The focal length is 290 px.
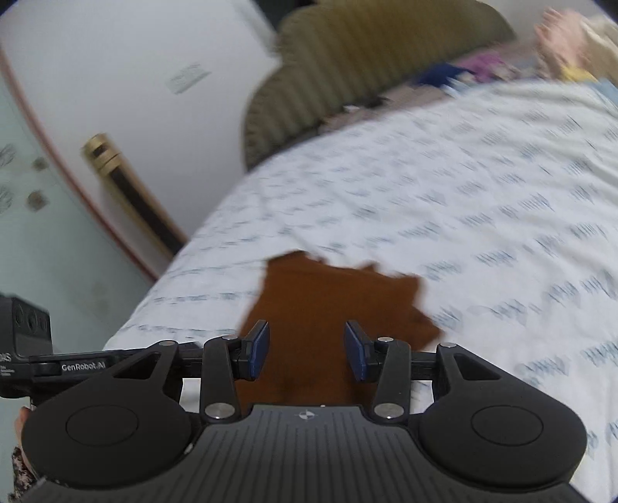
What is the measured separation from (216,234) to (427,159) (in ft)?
1.509

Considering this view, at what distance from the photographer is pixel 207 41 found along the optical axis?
0.969 m

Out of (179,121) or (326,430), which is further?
(179,121)

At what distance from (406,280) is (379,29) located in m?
1.450

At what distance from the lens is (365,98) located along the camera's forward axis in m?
1.224

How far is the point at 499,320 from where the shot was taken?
207 mm

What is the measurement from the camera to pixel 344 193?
491 millimetres

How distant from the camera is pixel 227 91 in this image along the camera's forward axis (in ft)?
3.635

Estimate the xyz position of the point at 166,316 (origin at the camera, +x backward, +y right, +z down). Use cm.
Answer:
(-47.3, -25.5, 10.2)

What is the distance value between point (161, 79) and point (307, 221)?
1117mm

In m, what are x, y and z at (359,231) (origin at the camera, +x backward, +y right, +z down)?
(-0.397, 0.074, -0.040)

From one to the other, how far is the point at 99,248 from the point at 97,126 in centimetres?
58.4

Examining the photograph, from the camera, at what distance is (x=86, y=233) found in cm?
102.6

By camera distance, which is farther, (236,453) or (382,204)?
(382,204)

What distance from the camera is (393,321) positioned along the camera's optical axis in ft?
0.772

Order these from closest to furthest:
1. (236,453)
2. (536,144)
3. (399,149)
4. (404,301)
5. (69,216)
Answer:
(236,453), (404,301), (536,144), (399,149), (69,216)

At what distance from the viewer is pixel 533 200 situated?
263mm

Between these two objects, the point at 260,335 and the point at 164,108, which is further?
the point at 164,108

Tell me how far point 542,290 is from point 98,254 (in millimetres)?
1433

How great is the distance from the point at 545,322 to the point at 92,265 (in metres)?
1.364

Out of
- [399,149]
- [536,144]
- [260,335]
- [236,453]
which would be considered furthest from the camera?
[399,149]

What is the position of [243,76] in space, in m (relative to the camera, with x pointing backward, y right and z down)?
(-1.096, -0.284, -0.834)

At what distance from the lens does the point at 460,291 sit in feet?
0.825
